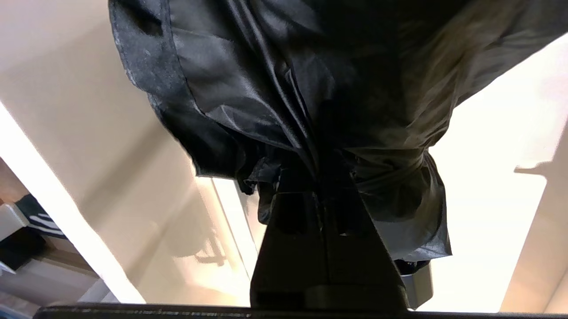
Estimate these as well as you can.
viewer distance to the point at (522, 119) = 15 centimetres.
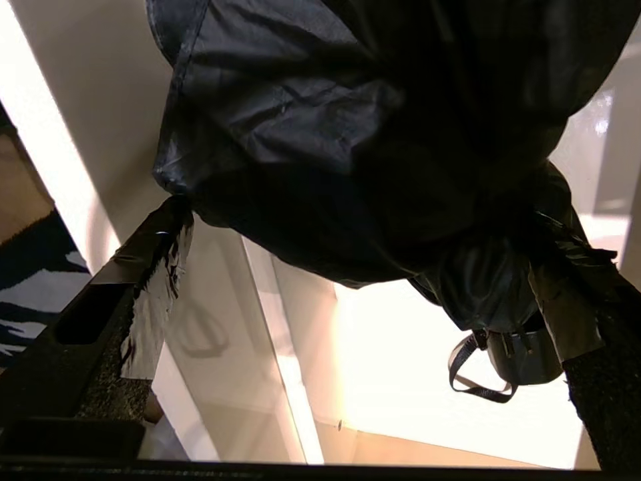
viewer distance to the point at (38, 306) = 96 centimetres.
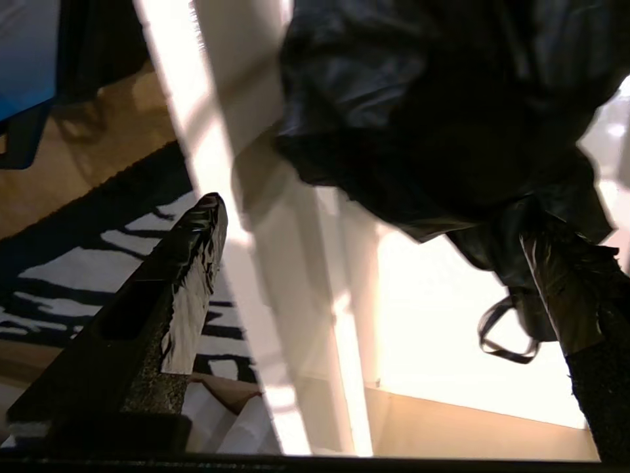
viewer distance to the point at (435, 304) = 31 centimetres.
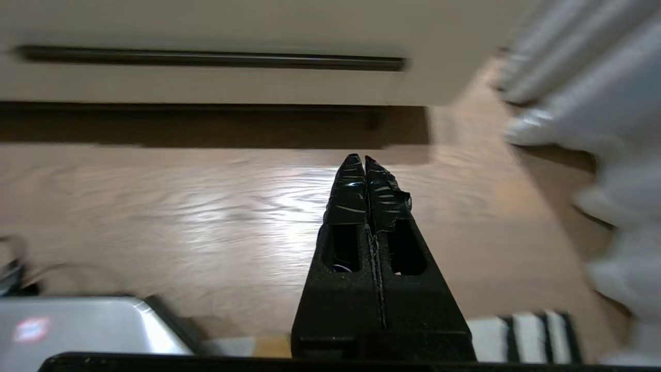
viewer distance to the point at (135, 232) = 71 centimetres.
